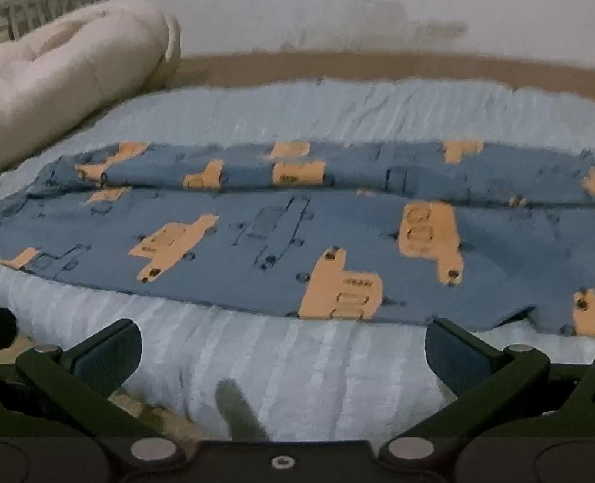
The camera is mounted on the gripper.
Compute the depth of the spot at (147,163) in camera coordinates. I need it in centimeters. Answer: about 41.4cm
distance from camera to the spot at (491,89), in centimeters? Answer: about 57.6cm
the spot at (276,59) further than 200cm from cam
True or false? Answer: false
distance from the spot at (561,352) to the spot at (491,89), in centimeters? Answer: about 50.9cm
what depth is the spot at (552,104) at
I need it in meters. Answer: about 0.518m
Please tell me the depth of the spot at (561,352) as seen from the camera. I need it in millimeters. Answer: about 181mm
